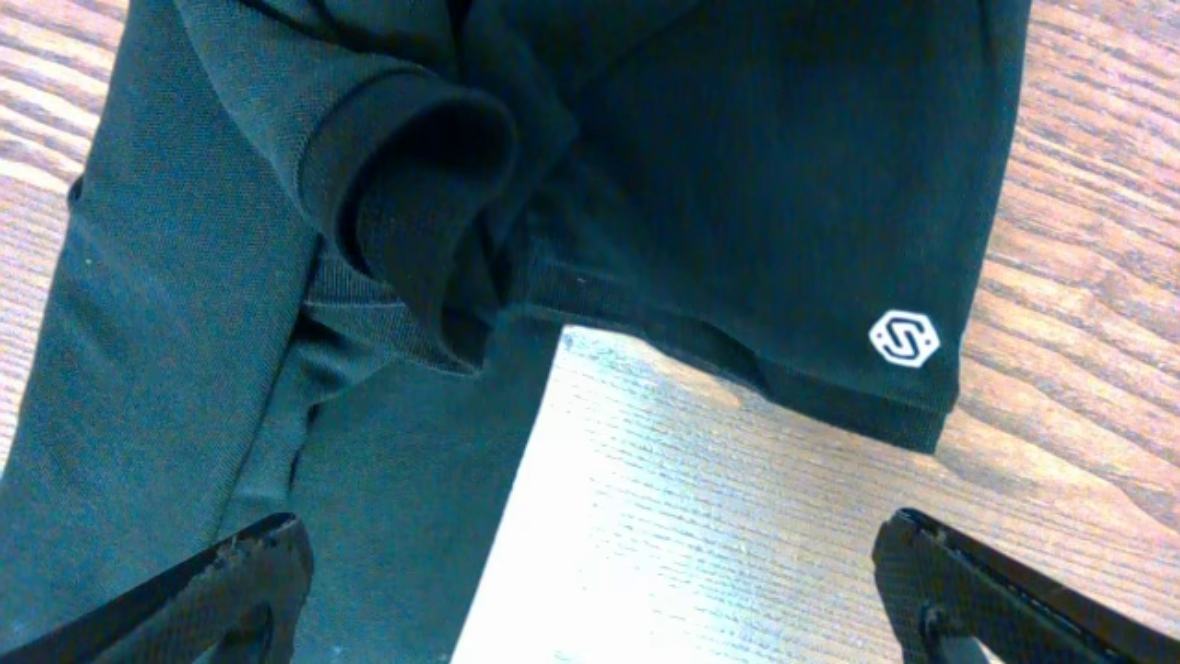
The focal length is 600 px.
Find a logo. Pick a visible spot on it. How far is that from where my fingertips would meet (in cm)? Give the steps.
Where the fingertips would meet: at (588, 545), depth: about 9.5 cm
Logo: at (904, 334), depth: about 18.0 cm
Ahead = object depth - fingertip depth = 18.0 - 9.5 = 8.5 cm
Right of the fingertips: about 9.5 cm
Down from the fingertips: about -3.3 cm
Total distance = sqrt(ahead^2 + right^2 + down^2) = sqrt(8.5^2 + 9.5^2 + (-3.3)^2) = 13.2 cm
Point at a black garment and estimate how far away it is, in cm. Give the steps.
Position in the image: (694, 174)
Edges: (43, 331), (961, 331)
Size in the image = 961 - 43 = 918 px
Physical size: about 26.9 cm
Depth = focal length * physical size / size in the image = 600 * 26.9 / 918 = 17.6 cm
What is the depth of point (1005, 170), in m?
0.181
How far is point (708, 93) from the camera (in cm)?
16.8
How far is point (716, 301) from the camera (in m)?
0.173
